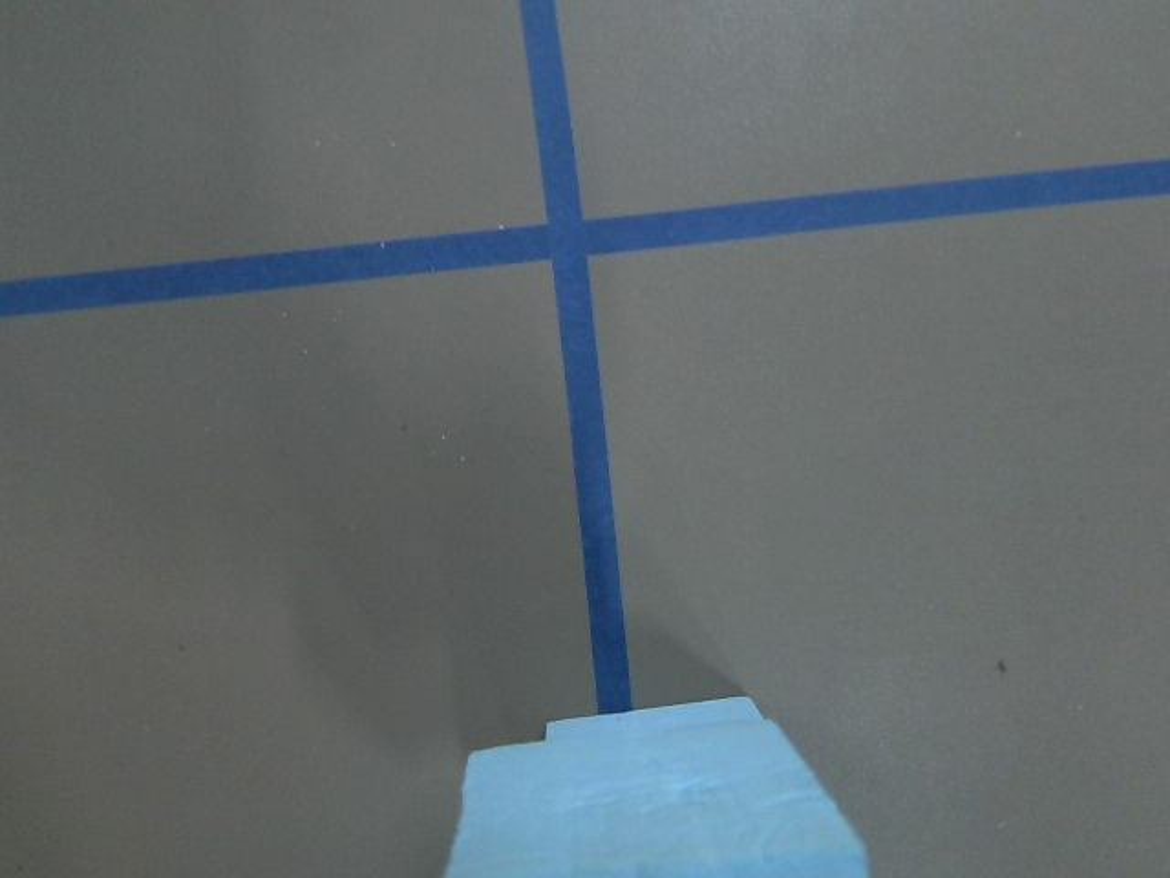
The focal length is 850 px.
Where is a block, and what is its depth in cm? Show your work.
Position in the image: (688, 791)
Edges: (465, 788), (821, 788)
Apparent size = 821 - 465 = 356 px
Actual size ≈ 7.2 cm
Distance from the camera = focal length * actual size / apparent size = 850 * 7.2 / 356 = 17.2 cm
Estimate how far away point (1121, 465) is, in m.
0.246
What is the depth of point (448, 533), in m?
0.243
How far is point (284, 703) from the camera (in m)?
0.244
